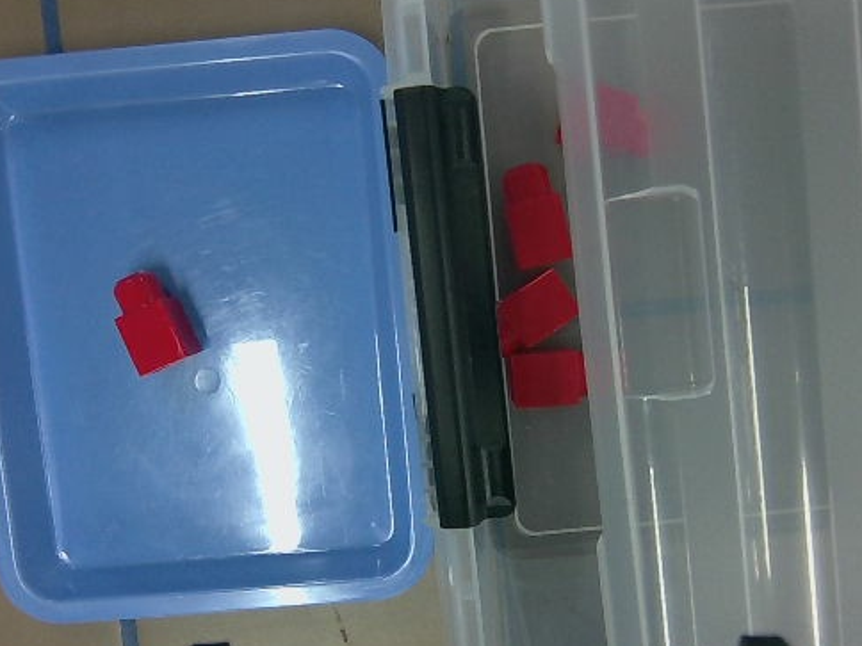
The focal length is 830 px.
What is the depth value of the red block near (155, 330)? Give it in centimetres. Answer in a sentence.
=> Seen from the camera, the red block near (155, 330) lies at a depth of 48.1 centimetres.
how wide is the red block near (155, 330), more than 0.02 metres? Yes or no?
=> Yes.
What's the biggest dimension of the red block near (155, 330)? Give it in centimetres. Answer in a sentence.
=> In real life, the red block near (155, 330) is about 5.8 centimetres long.
